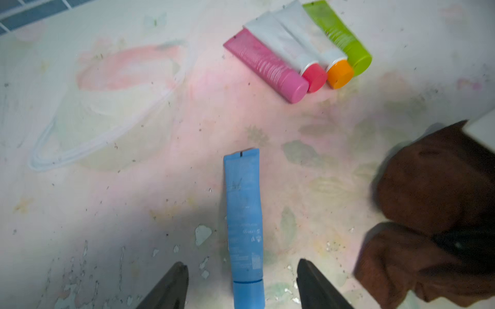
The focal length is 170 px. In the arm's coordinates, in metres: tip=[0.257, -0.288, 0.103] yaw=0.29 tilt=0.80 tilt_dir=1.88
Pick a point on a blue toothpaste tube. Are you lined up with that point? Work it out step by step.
Blue toothpaste tube: at (244, 214)
Going straight down, the gripper lands at: (244, 245)
Gap right in the picture ≈ -0.001 m
Gap up in the picture ≈ 0.027 m
Picture right, in the arm's axes = (cos(yaw), sin(yaw)) = (cos(0.29), sin(0.29)) = (0.958, 0.286)
Picture up, in the arm's axes = (-sin(yaw), cos(yaw)) = (-0.286, 0.958)
Move = gap right × picture right + gap up × picture up = -0.001 × (0.958, 0.286) + 0.027 × (-0.286, 0.958) = (-0.009, 0.026) m
New position = tip + move = (0.257, -0.288) + (-0.009, 0.026) = (0.248, -0.262) m
Distance to move = √((-0.009)² + 0.026²) = 0.028 m
Lined up (within 0.02 m)? 0.028 ≥ 0.02, so no
